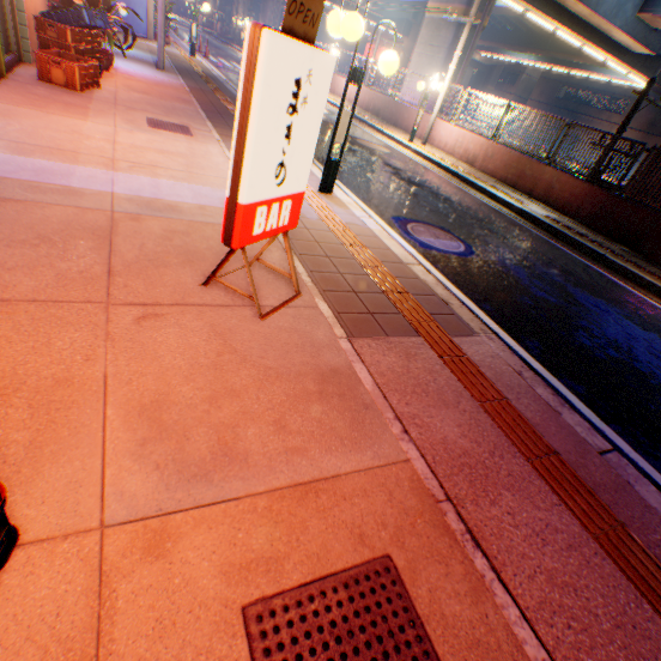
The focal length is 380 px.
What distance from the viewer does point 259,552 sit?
1549 millimetres

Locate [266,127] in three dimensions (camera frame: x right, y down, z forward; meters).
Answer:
(-0.36, -1.16, 2.23)

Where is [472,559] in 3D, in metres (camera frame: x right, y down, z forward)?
(0.67, 1.08, 1.76)

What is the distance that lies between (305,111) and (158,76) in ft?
34.9

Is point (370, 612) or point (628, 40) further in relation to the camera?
point (628, 40)

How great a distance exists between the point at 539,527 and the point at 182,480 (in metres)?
1.85

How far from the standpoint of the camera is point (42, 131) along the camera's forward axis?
4737 mm

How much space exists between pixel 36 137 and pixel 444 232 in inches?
236

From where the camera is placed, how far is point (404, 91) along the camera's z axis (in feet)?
67.1

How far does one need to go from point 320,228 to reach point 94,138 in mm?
3145

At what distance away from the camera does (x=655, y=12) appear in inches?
722

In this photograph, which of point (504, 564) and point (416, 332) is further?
point (416, 332)

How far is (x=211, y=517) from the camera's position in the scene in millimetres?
1611

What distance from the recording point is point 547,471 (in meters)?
2.37

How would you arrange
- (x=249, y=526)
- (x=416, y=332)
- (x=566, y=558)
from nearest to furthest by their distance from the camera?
1. (x=249, y=526)
2. (x=566, y=558)
3. (x=416, y=332)

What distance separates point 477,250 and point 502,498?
5.36 m

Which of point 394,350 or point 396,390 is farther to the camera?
point 394,350

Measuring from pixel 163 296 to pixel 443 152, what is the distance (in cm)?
1572

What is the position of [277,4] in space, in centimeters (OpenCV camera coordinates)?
(-531, -3304, 3980)

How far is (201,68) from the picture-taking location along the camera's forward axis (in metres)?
14.9

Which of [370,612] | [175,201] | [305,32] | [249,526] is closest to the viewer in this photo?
[370,612]

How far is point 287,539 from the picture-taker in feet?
5.31

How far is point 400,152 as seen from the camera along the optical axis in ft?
45.4
